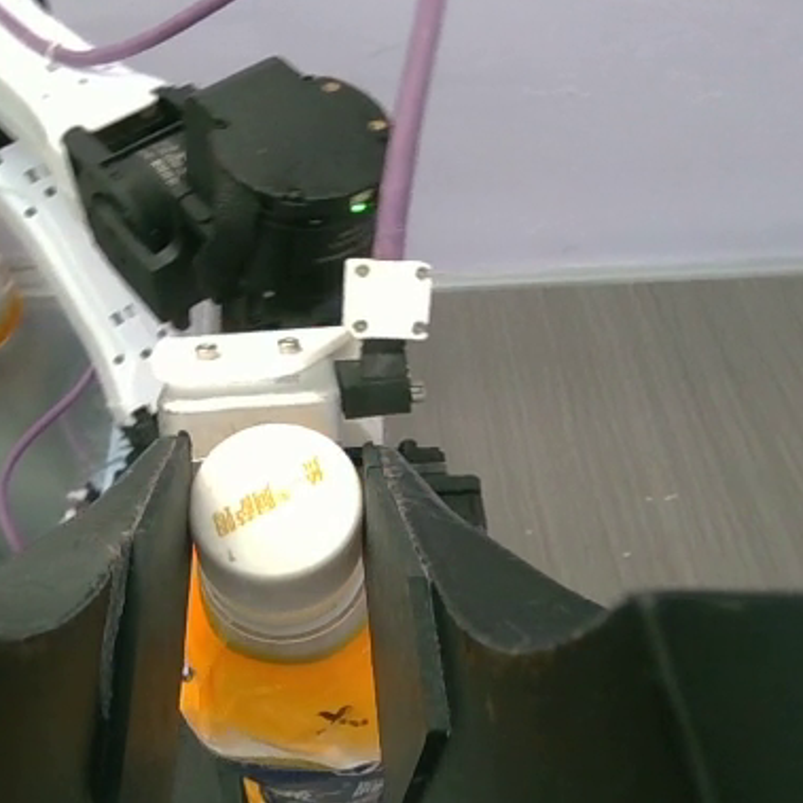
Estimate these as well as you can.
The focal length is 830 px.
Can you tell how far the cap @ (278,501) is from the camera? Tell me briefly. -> I'd say 13.3 centimeters.
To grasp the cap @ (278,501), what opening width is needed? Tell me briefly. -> Just about 2.6 centimeters.
